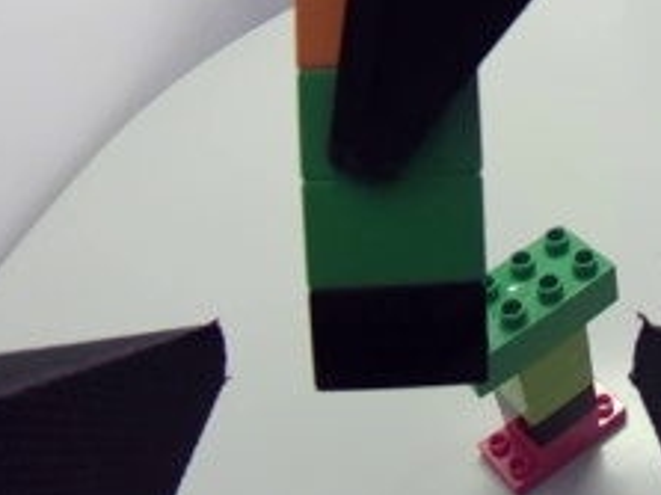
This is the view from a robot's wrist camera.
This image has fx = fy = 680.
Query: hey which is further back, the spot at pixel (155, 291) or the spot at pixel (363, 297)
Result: The spot at pixel (155, 291)
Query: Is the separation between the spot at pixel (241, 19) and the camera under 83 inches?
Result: Yes
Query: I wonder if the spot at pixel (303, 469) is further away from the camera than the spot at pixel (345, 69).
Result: Yes
